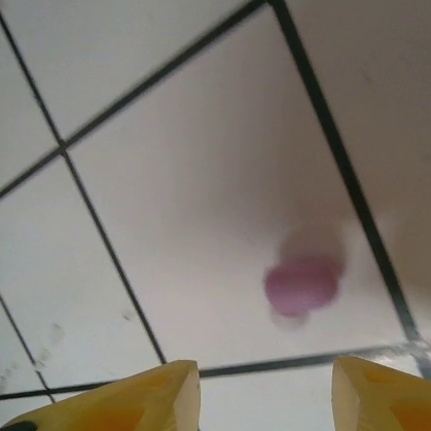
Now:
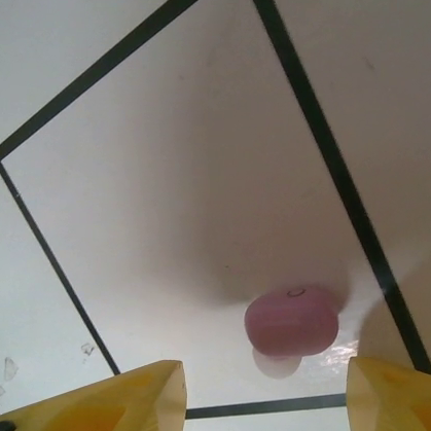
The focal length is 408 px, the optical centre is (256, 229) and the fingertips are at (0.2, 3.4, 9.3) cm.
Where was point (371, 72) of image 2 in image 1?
[369, 84]
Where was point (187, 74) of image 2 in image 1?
[225, 83]
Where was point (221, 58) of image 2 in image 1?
[252, 70]
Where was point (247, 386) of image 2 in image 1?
[263, 345]
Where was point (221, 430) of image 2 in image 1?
[239, 387]
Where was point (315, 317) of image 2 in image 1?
[320, 283]
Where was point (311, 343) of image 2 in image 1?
[317, 305]
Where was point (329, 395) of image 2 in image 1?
[332, 353]
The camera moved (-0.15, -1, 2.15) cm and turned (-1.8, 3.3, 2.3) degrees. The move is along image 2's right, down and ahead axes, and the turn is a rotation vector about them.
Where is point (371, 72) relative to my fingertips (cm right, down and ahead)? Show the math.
In image 1: (369, 84)
Lens distortion: small
Corrected for the turn = (369, 84) rotated by (1.8, -3.3, -2.3) degrees = (339, 68)
Parallax in x = 339 - 371 = -32 px
Pixels from centre = 339 - 256 = 83 px
Depth = (focal length * move right - pixels from centre * move ahead) / parallax = (408 * (-0.15) - 83 * 2.15) / (-32) = (-61.2 - 178.45) / (-32) = -239.65 / (-32) = 7.5 cm
Right of the camera = (x - centre x) * depth / focal length = (371 - 256) * 7.5 / 408 = 2.1 cm
Down from the camera = (y - centre y) * depth / focal length = (72 - 229) * 7.5 / 408 = -2.9 cm
Offset = (right, down, depth) - fingertips = (2.1, -2.9, 7.5) - (0.2, 3.4, 9.3) = (1.9, -6.3, -1.8) cm
Would closing now pinch that exact spot? no
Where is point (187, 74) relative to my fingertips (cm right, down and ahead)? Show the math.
In image 1: (225, 83)
Lens distortion: small
Corrected for the turn = (225, 83) rotated by (1.8, -3.3, -2.3) degrees = (195, 69)
Parallax in x = 195 - 187 = 8 px, too small to triangulate
Depth: about 8.9 cm
Right of the camera = (x - centre x) * depth / focal length = (187 - 256) * 8.9 / 408 = -1.5 cm
Down from the camera = (y - centre y) * depth / focal length = (74 - 229) * 8.9 / 408 = -3.4 cm
Offset = (right, down, depth) - fingertips = (-1.5, -3.4, 8.9) - (0.2, 3.4, 9.3) = (-1.7, -6.8, -0.4) cm
Would closing now pinch that exact spot? no
